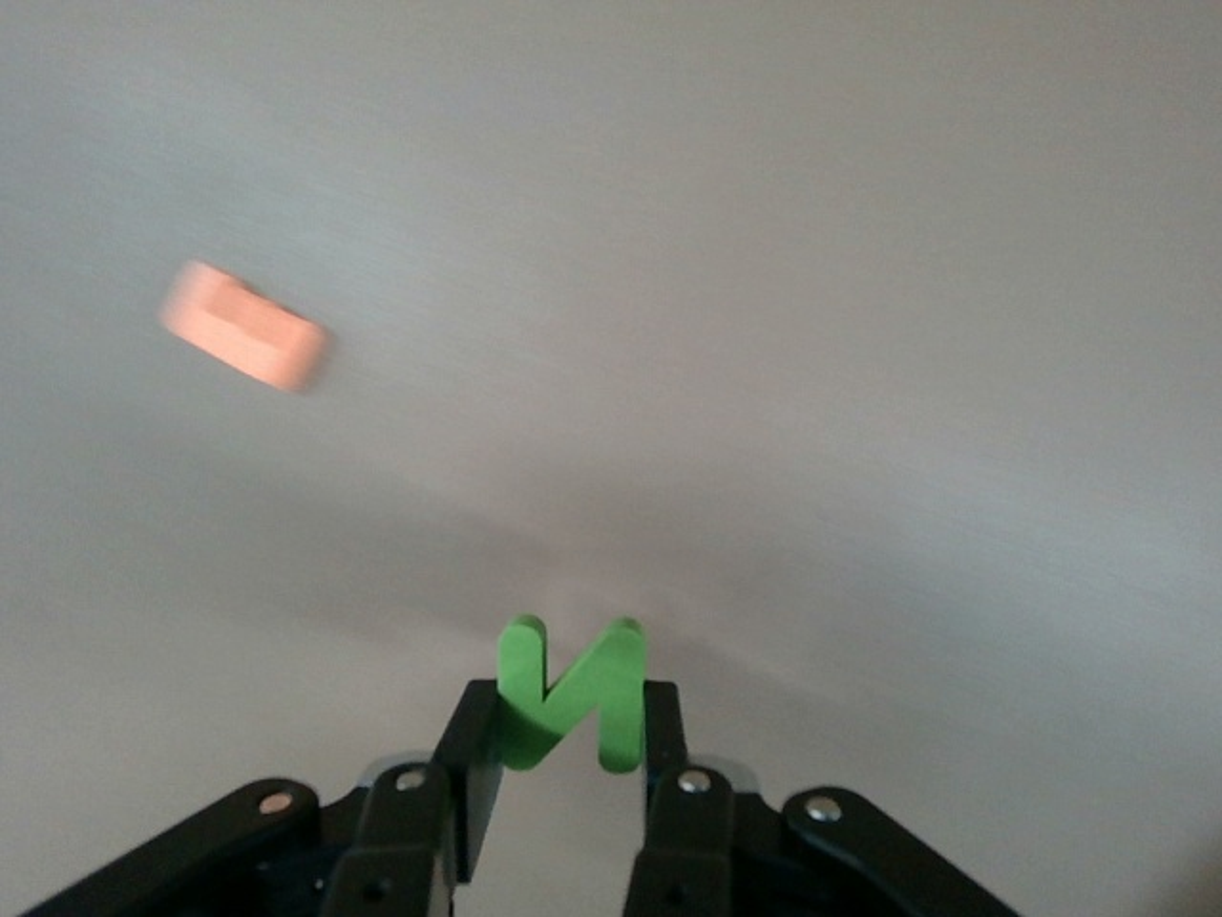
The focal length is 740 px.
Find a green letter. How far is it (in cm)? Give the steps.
Pixel: (604, 679)
Edges: (500, 692), (643, 694)
Span in the image = sqrt((643 - 500)^2 + (694 - 692)^2) = 143 px
Real span ≈ 3.0 cm
Depth = focal length * real span / span in the image = 740 * 3.0 / 143 = 15.5 cm
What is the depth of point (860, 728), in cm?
21.1
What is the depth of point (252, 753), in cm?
20.6
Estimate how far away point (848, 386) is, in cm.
20.1
